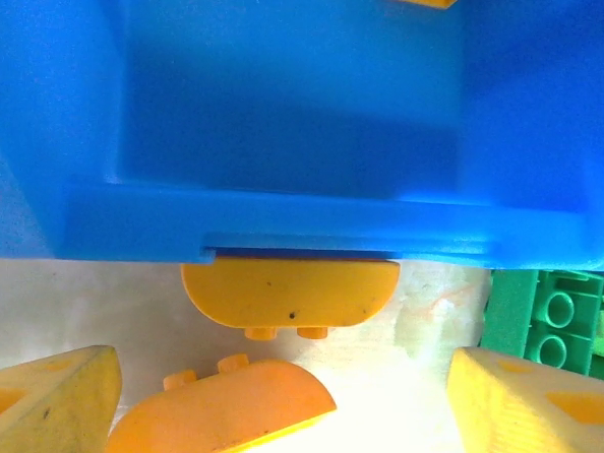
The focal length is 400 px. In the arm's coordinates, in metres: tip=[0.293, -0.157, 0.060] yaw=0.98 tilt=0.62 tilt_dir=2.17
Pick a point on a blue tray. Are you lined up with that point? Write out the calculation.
Blue tray: pixel (290, 221)
Spot straight below the gripper: (269, 328)
Error right in the image ≈ -0.002 m
Error up in the image ≈ 0.028 m
Image right, in the arm's axes = (cos(yaw), sin(yaw)) = (cos(0.98), sin(0.98)) = (0.557, 0.830)
Image up, in the arm's axes = (-sin(yaw), cos(yaw)) = (-0.830, 0.557)
Move = error right × image right + error up × image up = -0.002 × (0.557, 0.830) + 0.028 × (-0.830, 0.557) = (-0.024, 0.014) m
Target = tip + move = (0.293, -0.157) + (-0.024, 0.014) = (0.269, -0.143) m
Distance to move = √((-0.024)² + 0.014²) = 0.028 m
Lined up (within 0.02 m)? 0.028 ≥ 0.02, so no
